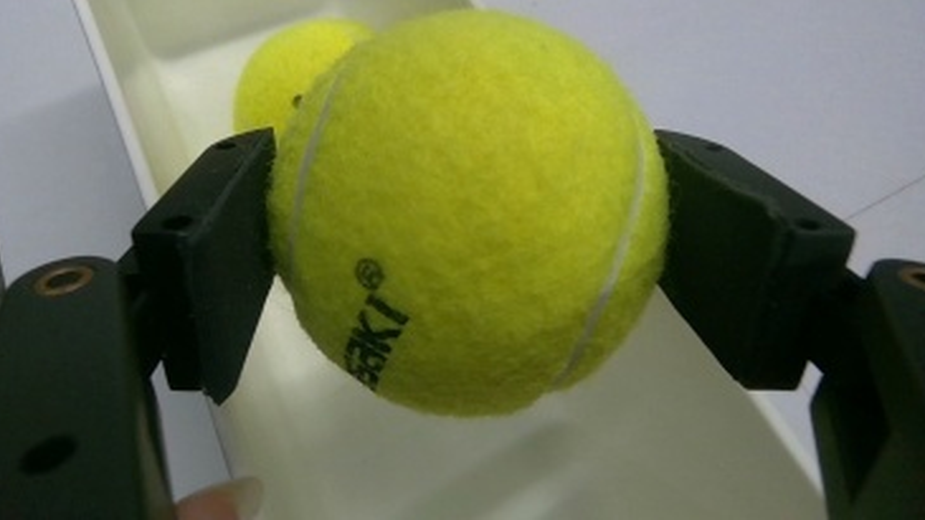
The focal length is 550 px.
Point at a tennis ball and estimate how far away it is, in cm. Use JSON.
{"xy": [467, 196], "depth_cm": 6.1}
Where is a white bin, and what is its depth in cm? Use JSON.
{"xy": [576, 473], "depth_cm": 18.5}
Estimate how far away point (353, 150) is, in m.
0.07
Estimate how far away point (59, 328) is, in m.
0.06
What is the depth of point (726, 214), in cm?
8.3
